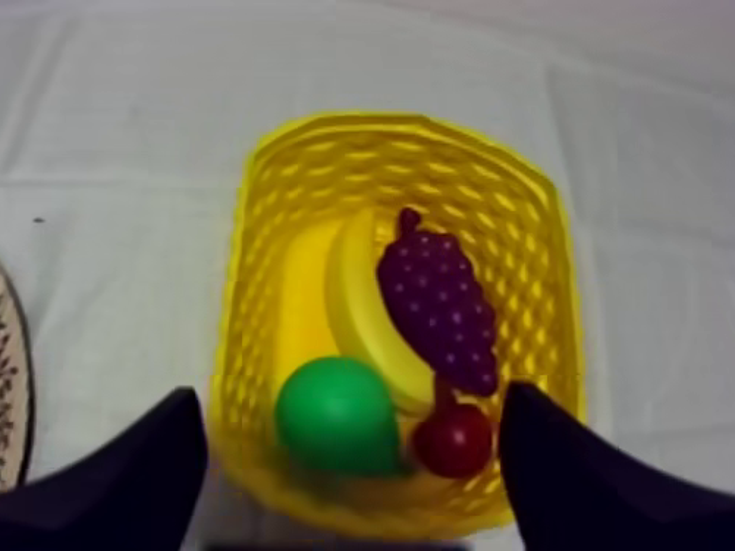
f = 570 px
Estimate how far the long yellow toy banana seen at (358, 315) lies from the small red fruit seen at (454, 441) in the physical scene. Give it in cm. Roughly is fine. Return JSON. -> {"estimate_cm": 9}
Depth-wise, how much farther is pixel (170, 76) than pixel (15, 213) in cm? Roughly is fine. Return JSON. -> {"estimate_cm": 7}
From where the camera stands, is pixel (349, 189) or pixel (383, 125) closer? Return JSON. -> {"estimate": "pixel (383, 125)"}
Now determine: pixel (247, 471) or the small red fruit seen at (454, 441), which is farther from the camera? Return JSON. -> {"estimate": "small red fruit seen at (454, 441)"}
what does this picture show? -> a yellow plastic basket holding toy fruit, including a banana and purple grapes, on a white cloth, with dark gripper fingers at the bottom of the view.
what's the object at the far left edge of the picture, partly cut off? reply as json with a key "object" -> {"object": "a round, pale thing with a dark rim and dark speckles, maybe a plate"}
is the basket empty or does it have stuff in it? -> it has stuff in it
